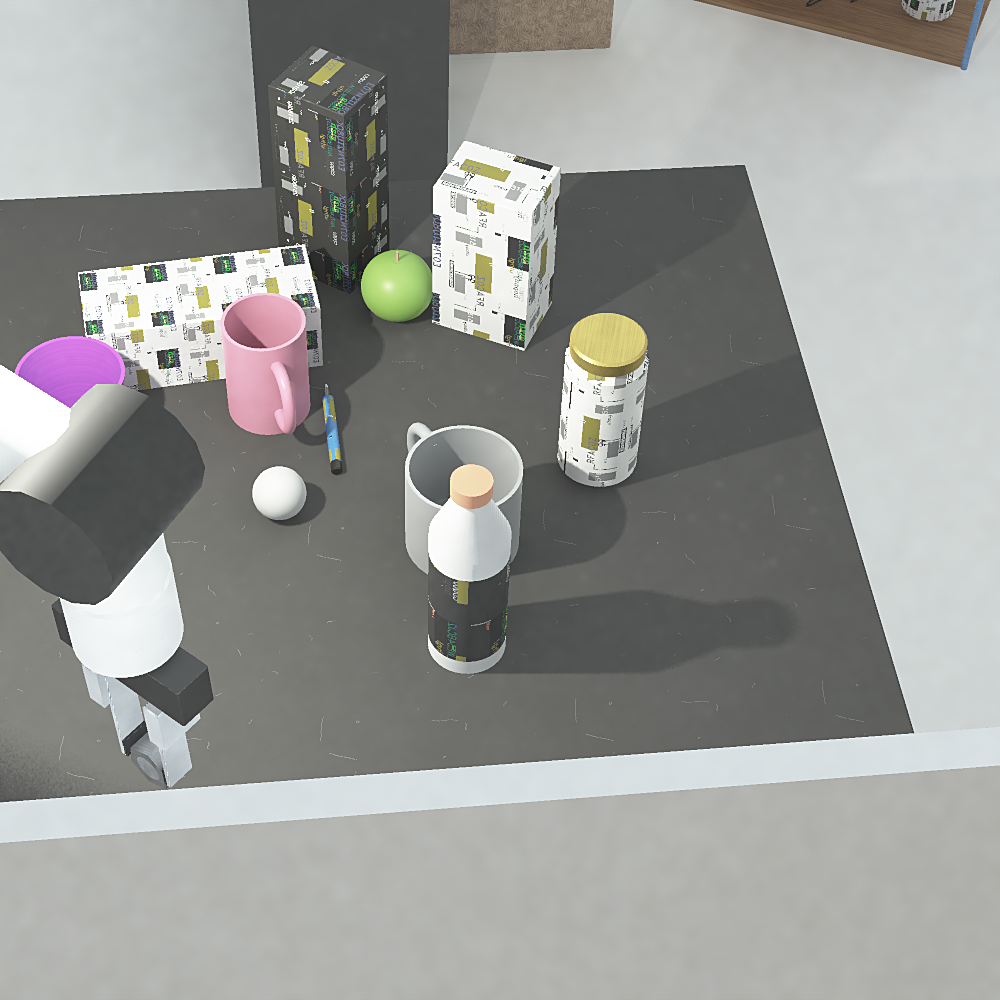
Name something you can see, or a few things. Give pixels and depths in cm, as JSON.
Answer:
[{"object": "bottle", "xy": [468, 575], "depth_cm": 142.6}, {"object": "ball", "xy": [279, 493], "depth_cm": 157.8}]

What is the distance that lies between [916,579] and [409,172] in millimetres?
1036

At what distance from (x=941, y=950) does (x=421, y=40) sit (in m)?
2.162

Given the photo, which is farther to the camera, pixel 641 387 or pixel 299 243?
pixel 299 243

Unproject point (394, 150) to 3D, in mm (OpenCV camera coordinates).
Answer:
(-162, -537, 3088)

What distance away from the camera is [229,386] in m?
1.651

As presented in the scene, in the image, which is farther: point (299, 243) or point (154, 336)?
point (299, 243)

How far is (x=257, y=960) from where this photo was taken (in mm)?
934

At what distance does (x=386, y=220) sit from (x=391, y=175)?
1.361 metres

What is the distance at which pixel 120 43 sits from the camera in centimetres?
337.5

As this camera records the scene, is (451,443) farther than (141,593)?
Yes

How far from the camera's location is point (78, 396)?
165.8 cm

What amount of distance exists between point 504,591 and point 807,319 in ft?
5.307

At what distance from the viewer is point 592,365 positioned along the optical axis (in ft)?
5.051

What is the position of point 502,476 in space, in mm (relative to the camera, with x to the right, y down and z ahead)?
(2, -19, 1589)

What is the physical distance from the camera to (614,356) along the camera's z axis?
60.68 inches

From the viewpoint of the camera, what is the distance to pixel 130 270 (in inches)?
66.71

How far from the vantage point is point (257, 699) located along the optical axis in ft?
4.896
